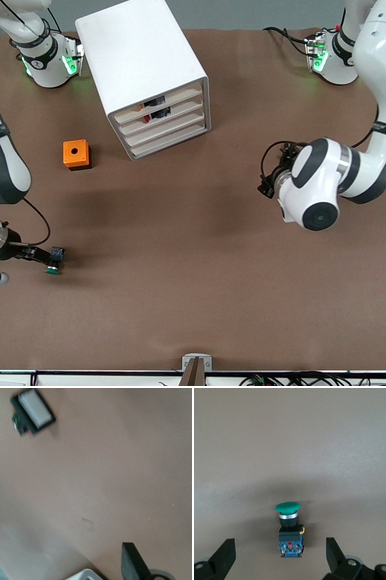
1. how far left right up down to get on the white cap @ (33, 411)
left: 1.2 in / up: 4.7 in
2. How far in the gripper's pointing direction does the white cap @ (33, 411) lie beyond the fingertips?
4.1 in
